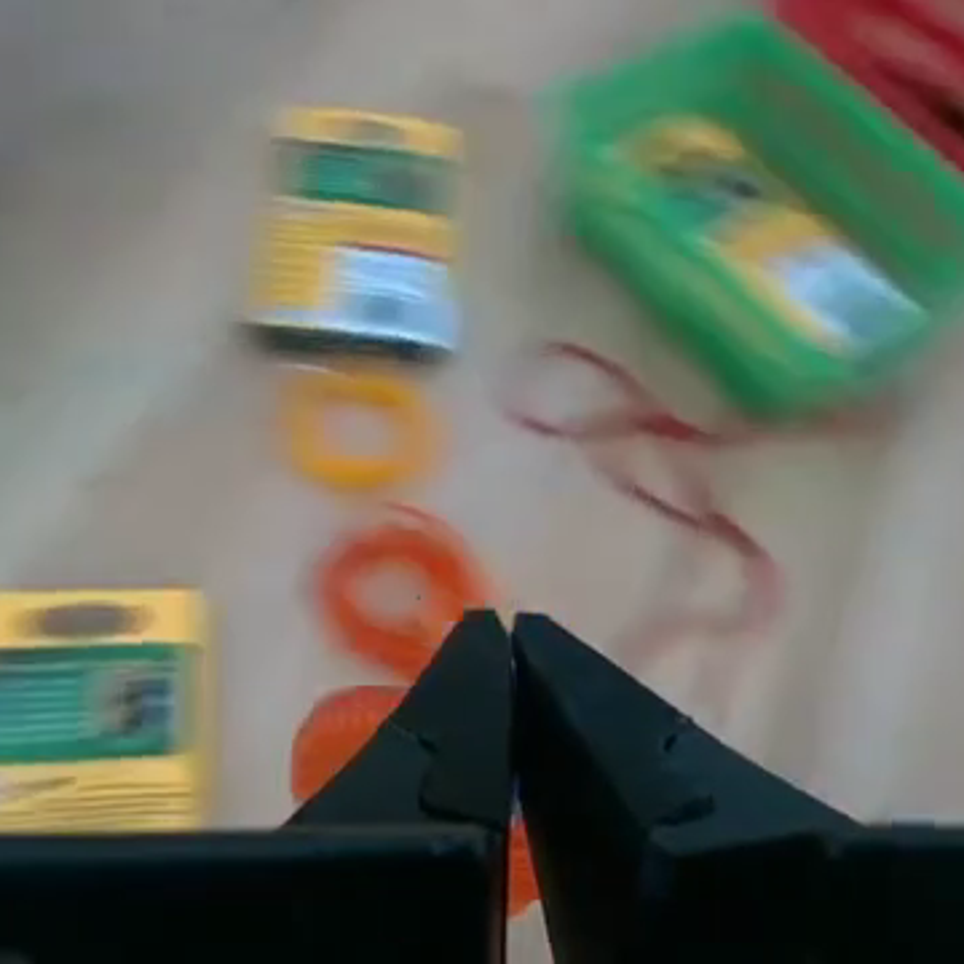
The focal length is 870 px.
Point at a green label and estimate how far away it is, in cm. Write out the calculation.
Location: (73, 700)
Endpoints: (77, 646), (80, 758)
Size in pixels = √((80 − 77)² + (758 − 646)²) = 112 px
Physical size ≈ 3.2 cm
Distance = focal length × physical size ÷ size in pixels = 870 × 3.2 ÷ 112 = 24.9 cm
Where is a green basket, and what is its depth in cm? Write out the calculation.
Location: (737, 76)
Endpoints: (657, 312), (877, 108)
Size in pixels = √((877 − 657)² + (312 − 108)²) = 300 px
Physical size ≈ 11.6 cm
Distance = focal length × physical size ÷ size in pixels = 870 × 11.6 ÷ 300 = 33.6 cm
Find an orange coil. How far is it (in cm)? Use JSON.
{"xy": [352, 710], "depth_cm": 26.7}
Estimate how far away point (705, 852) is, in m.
0.051
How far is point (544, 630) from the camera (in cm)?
10.0
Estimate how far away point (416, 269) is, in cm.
33.4
